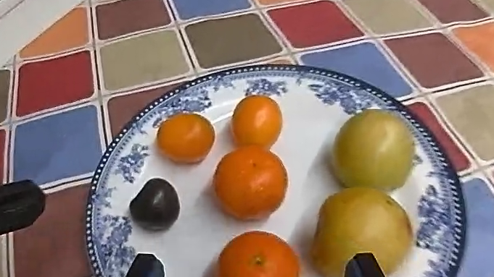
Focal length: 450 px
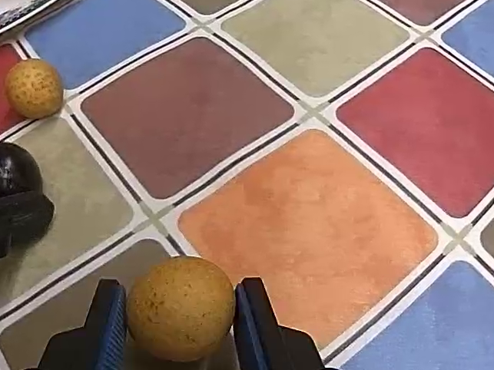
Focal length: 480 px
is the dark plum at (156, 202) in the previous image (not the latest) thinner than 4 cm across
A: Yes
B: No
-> A: Yes
